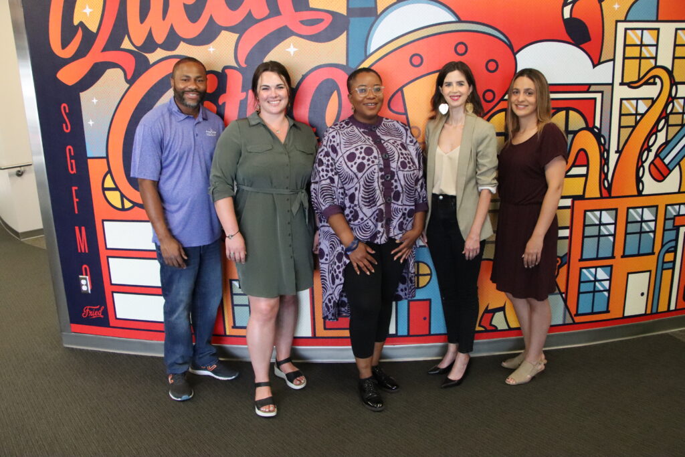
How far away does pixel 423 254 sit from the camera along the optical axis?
2947 millimetres

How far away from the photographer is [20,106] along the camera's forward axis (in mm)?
6223

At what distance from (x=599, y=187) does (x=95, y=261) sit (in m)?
3.15

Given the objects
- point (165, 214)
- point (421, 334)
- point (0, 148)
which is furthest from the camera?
point (0, 148)

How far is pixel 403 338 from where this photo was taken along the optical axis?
305 cm

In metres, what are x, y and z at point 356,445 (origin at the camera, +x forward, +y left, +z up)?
(2.23, -0.07, -0.99)

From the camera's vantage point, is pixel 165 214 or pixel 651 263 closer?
pixel 165 214

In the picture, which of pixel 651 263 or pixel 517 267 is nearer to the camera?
pixel 517 267

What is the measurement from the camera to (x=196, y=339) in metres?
2.90

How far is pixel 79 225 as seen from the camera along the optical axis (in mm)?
3076

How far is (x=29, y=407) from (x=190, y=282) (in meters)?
1.06

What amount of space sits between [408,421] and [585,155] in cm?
187

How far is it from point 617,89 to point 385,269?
1804mm

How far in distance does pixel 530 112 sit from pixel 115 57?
2322mm

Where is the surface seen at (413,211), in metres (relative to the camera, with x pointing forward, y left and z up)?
(2.46, -0.36, 0.09)

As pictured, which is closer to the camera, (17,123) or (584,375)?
(584,375)

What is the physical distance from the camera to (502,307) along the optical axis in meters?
3.06

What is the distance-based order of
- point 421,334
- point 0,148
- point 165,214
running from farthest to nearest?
point 0,148, point 421,334, point 165,214

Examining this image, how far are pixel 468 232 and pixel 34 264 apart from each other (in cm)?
471

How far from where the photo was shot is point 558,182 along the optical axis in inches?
95.3

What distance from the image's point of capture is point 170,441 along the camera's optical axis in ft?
7.54

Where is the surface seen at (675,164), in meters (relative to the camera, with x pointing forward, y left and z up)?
(3.09, -2.10, 0.40)

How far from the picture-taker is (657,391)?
2611 mm
